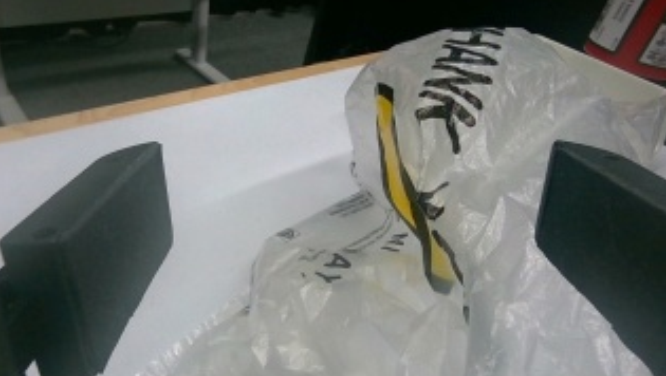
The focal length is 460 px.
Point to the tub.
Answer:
(658,11)

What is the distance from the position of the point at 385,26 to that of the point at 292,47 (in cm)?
94.9

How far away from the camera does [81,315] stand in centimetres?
6.6

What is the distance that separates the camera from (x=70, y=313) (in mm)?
65

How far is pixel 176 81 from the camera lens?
6.078ft

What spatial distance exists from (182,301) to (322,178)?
172 mm

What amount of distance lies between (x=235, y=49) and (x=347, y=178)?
1952 millimetres

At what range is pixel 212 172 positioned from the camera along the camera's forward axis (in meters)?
0.38

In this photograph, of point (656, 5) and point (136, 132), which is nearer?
point (656, 5)

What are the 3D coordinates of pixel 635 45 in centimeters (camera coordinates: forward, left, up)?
(32.4, -21.3, 10.1)

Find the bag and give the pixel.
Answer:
(426, 275)

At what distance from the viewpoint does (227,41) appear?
7.366 feet

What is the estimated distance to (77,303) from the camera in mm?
66

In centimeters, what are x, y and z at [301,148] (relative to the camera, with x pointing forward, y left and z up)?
(43.6, 3.0, 3.7)

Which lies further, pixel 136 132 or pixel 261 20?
pixel 261 20

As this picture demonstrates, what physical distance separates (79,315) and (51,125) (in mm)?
385

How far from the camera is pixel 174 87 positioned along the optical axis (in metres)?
1.81

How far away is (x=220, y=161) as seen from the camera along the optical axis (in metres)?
0.39

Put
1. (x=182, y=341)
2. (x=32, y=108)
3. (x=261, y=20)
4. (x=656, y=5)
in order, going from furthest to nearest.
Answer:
(x=261, y=20), (x=32, y=108), (x=656, y=5), (x=182, y=341)
